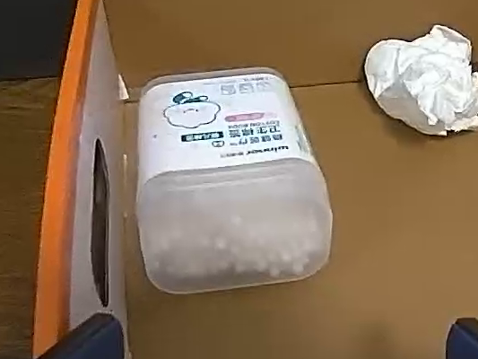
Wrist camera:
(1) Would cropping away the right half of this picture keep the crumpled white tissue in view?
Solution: no
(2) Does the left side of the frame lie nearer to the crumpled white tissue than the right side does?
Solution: no
